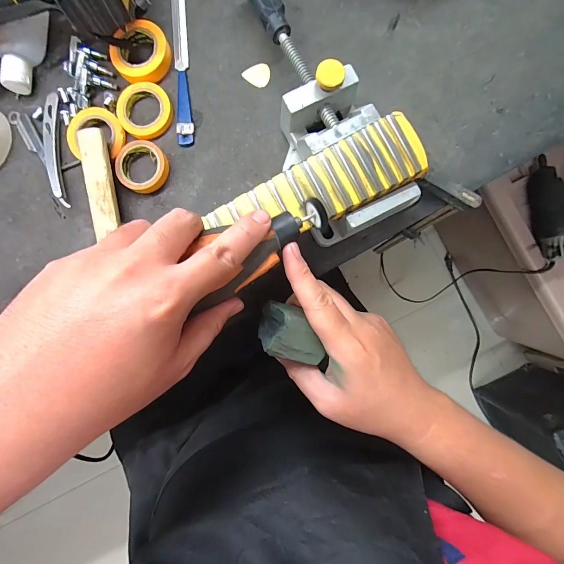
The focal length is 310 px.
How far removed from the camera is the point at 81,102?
1.091ft

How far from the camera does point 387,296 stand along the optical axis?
1050 millimetres

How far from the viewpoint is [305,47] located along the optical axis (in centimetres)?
32.3

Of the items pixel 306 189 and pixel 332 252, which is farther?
pixel 332 252

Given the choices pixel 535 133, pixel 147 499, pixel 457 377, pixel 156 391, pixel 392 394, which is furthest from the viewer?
pixel 457 377

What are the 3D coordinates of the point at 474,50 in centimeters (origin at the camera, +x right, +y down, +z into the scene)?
(19.5, -23.4, 31.3)

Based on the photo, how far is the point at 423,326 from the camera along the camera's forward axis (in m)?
1.039

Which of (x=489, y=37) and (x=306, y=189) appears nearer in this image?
(x=306, y=189)

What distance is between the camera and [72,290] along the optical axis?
0.153 m

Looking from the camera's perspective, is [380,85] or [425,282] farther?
[425,282]

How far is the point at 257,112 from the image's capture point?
32.2cm

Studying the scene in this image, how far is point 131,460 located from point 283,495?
33.5 cm

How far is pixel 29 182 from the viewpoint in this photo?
337mm

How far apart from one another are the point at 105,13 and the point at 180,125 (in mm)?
105

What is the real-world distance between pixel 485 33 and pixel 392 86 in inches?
4.24

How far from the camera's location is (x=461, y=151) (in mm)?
309

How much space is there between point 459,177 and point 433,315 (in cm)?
83.7

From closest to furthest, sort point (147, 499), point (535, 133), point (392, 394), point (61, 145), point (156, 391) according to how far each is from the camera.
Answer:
1. point (156, 391)
2. point (392, 394)
3. point (535, 133)
4. point (61, 145)
5. point (147, 499)

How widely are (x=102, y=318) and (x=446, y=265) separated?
43.28 inches

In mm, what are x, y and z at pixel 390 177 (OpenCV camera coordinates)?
(91, -87, 256)

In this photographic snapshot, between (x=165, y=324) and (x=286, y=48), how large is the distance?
0.280 meters

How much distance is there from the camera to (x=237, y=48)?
328 millimetres

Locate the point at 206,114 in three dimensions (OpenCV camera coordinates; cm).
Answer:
(-8.0, -17.8, 32.5)
